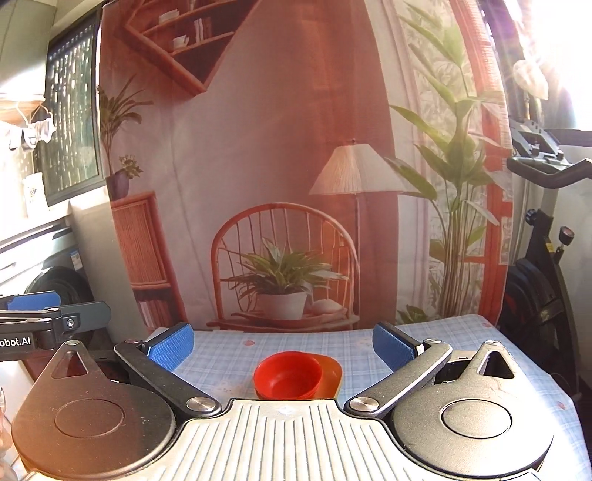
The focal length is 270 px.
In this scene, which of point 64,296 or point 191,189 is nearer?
point 191,189

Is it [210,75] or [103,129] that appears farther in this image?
[103,129]

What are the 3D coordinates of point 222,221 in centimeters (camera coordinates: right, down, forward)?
(-16.9, -10.2, 76.1)

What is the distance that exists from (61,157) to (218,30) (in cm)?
168.7

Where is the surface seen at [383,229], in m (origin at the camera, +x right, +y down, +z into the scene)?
(0.271, -0.076, 0.711)

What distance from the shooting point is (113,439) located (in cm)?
3.8

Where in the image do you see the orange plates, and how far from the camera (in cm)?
(331, 374), 49.9 cm

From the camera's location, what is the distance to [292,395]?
0.481 m

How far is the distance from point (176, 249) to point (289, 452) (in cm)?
83.6

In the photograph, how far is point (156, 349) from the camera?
0.090 meters

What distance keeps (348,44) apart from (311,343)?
0.788 m

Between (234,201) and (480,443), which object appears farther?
(234,201)

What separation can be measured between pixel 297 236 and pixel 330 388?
41.2 centimetres

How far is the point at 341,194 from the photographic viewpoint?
0.693 meters

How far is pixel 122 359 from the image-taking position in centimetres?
7.1

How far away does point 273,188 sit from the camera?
27.99 inches

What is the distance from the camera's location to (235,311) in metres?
0.858

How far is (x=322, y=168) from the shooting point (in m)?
0.675

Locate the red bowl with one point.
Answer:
(288, 374)
